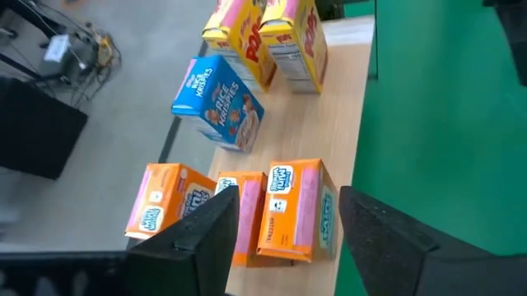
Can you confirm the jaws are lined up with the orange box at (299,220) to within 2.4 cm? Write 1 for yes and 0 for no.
0
